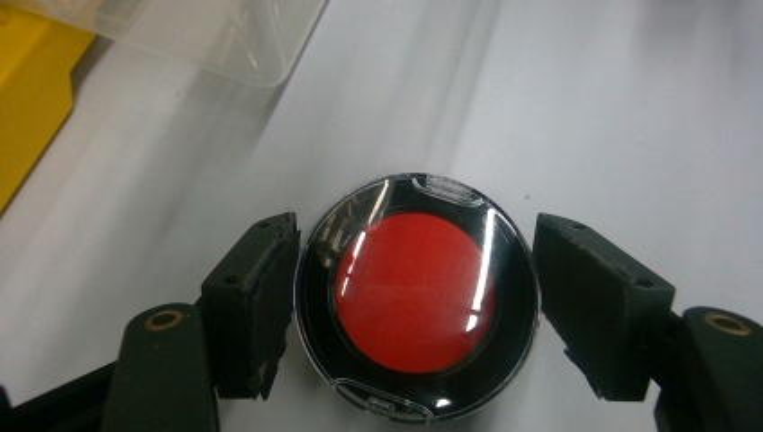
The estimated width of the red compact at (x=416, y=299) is 53mm.
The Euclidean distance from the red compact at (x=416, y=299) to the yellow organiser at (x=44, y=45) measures 134mm.
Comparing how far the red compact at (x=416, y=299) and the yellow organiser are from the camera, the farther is the yellow organiser.
